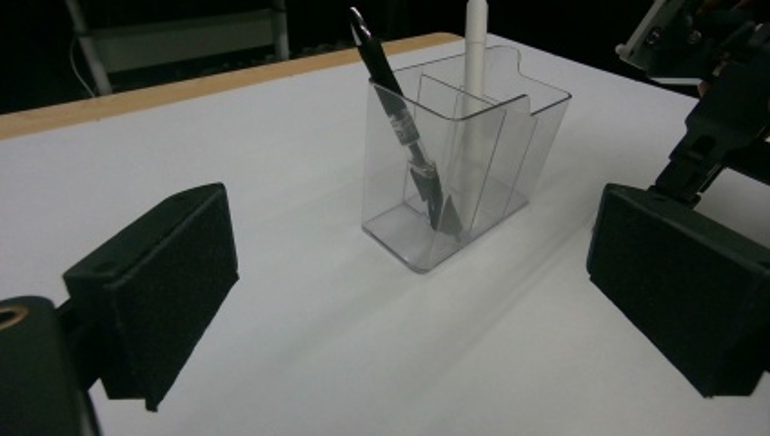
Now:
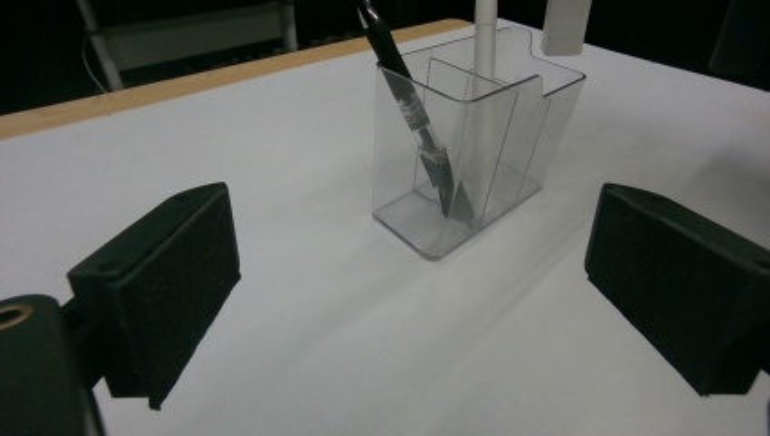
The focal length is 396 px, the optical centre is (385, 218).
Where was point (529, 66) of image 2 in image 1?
[517, 84]
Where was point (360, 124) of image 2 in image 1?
[351, 135]
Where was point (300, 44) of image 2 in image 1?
[292, 52]
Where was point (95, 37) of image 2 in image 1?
[83, 38]
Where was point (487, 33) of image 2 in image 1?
[477, 51]
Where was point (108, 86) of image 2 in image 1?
[96, 89]
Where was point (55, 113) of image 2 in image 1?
[42, 116]
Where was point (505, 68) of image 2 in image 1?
[494, 86]
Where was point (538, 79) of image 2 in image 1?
[526, 98]
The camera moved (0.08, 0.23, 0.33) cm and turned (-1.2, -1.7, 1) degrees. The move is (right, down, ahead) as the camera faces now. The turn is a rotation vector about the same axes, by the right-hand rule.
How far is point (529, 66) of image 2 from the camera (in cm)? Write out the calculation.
Same point in image 1: (517, 84)
Lens distortion: small
Corrected for the turn = (517, 84) rotated by (1.2, 1.7, -1) degrees = (529, 71)
Disparity in y = 71 − 66 = 5 px, too small to triangulate
Estimated depth ≈ 26.9 cm
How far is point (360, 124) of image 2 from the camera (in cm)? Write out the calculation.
Same point in image 1: (351, 135)
Lens distortion: small
Corrected for the turn = (351, 135) rotated by (1.2, 1.7, -1) degrees = (361, 127)
Disparity in y = 127 − 124 = 3 px, too small to triangulate
Estimated depth ≈ 36.5 cm
